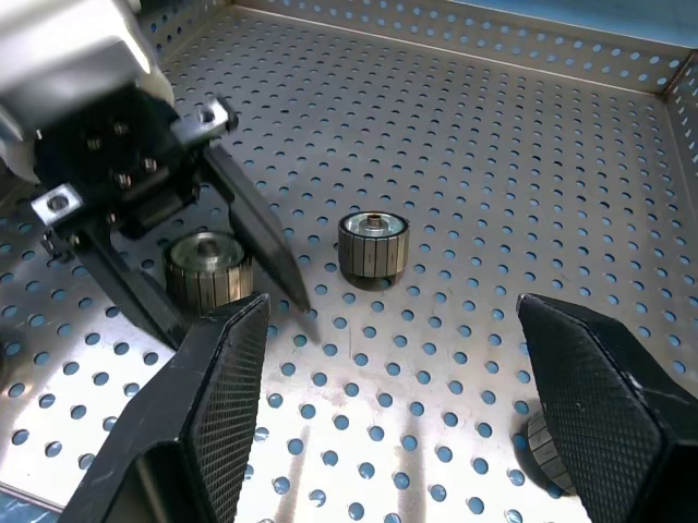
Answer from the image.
- proximity winner the point at (441, 119) vs the point at (507, 460): point at (507, 460)
- proximity winner the point at (630, 56) vs the point at (425, 302): point at (425, 302)
- proximity winner the point at (241, 327) vs the point at (254, 44): point at (241, 327)
- estimated 3D distance, the point at (630, 56) to the point at (241, 327) (inches): 17.1
